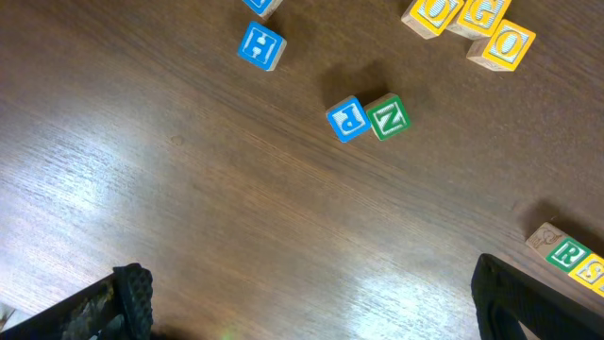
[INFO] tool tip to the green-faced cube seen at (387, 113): 202 mm
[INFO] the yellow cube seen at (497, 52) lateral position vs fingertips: right by 156 mm
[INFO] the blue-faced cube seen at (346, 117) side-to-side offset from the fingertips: right by 39 mm
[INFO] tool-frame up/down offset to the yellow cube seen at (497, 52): up by 50 mm
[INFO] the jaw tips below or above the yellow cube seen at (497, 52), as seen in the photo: below
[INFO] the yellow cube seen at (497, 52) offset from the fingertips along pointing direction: 188 mm
